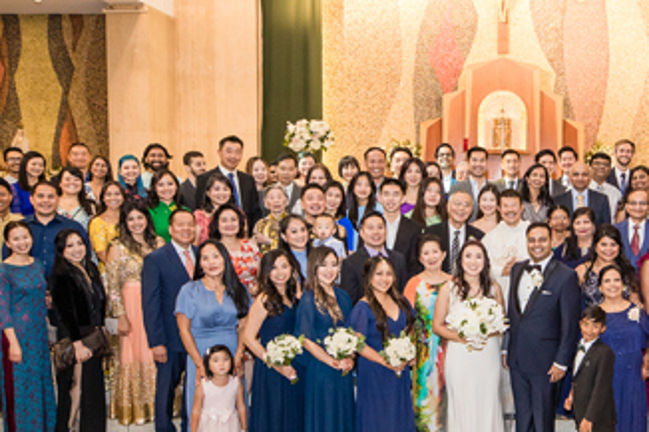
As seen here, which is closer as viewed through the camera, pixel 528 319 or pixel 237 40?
pixel 528 319

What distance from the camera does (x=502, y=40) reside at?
1147cm

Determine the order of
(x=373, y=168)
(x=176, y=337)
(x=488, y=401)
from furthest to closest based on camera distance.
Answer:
(x=373, y=168)
(x=176, y=337)
(x=488, y=401)

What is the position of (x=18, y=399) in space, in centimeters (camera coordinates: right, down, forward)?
(-204, 129, 605)

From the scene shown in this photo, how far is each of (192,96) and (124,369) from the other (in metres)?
7.13

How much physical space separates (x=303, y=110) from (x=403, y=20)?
216 cm

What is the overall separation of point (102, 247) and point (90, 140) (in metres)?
7.68

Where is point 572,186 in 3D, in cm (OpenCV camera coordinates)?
(227, -28, 684)

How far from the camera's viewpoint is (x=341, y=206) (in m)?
6.48

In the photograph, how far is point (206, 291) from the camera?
17.3 ft

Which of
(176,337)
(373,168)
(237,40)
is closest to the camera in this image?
(176,337)

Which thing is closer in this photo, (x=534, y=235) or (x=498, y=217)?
(x=534, y=235)

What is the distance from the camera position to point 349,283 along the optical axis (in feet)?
17.3

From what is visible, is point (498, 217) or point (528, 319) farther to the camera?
point (498, 217)

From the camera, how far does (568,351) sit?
185 inches

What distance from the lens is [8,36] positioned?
13821 mm

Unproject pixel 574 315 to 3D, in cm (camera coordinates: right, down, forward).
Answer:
(157, 63, 469)

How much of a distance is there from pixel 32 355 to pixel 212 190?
1779 millimetres

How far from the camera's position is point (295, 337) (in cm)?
483

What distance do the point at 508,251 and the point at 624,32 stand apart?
7859 mm

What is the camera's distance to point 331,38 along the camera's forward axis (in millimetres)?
12789

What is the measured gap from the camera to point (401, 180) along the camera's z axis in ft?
22.1

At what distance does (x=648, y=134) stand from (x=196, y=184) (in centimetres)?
746
